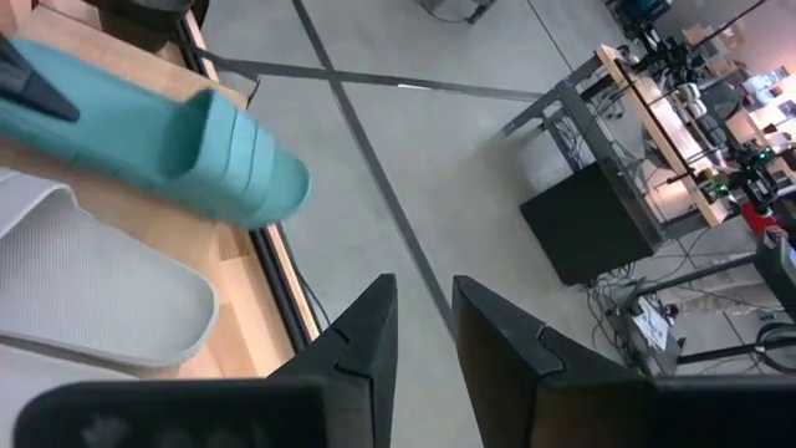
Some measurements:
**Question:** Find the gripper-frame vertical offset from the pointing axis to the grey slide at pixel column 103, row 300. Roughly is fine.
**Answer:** Down by 9 cm

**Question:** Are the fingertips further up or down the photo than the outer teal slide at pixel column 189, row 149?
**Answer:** Down

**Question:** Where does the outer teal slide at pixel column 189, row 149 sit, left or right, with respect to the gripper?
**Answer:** Left

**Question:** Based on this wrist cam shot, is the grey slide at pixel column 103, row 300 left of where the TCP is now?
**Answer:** Yes

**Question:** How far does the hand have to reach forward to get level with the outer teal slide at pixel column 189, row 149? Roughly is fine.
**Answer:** 25 cm

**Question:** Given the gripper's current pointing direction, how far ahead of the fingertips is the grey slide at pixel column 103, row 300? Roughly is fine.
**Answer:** 15 cm

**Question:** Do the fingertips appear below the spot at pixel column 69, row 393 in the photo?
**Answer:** No

